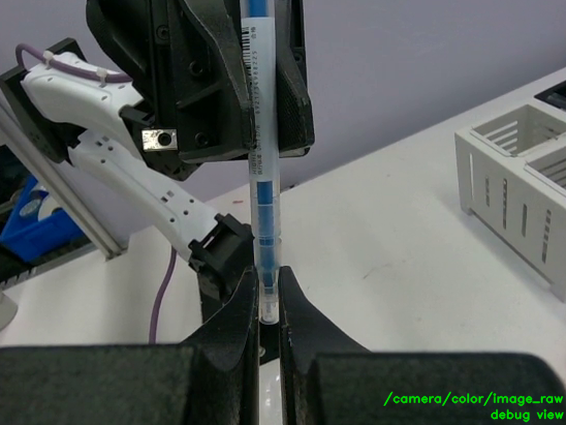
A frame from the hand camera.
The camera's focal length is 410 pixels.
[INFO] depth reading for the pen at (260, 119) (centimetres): 11.2
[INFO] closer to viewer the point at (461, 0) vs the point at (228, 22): point at (228, 22)
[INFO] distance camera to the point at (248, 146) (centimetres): 11.0
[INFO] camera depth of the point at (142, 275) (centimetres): 71.2
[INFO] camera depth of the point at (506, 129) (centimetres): 51.0
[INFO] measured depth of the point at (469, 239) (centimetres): 54.0
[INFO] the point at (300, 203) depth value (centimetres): 72.3
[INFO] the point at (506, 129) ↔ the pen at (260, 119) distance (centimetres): 49.6
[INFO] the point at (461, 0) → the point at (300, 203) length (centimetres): 43.7
